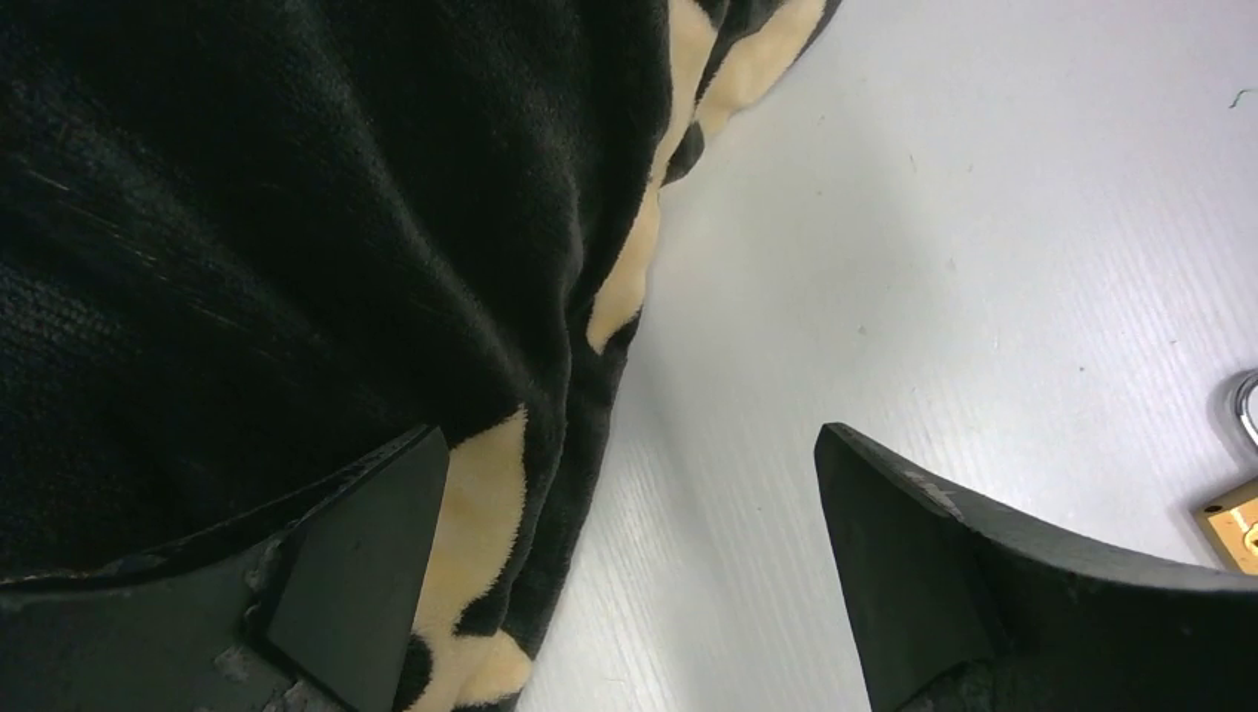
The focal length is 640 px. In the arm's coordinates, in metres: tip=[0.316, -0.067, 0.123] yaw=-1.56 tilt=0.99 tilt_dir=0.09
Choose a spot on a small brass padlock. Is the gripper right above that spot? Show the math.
Small brass padlock: pixel (1229, 542)
Spot straight below the gripper: (670, 432)
Gap right in the image ≈ 0.201 m
Gap up in the image ≈ -0.041 m
Image right, in the arm's axes = (cos(yaw), sin(yaw)) = (cos(-1.56), sin(-1.56)) = (0.011, -1.000)
Image up, in the arm's axes = (-sin(yaw), cos(yaw)) = (1.000, 0.011)
Move = gap right * image right + gap up * image up = 0.201 * (0.011, -1.000) + (-0.041) * (1.000, 0.011) = (-0.039, -0.201) m
Goal = tip + move = (0.316, -0.067) + (-0.039, -0.201) = (0.277, -0.268) m
Distance to move = sqrt((-0.039)^2 + (-0.201)^2) = 0.205 m
Lined up (within 0.02 m)? 0.205 >= 0.02, so no
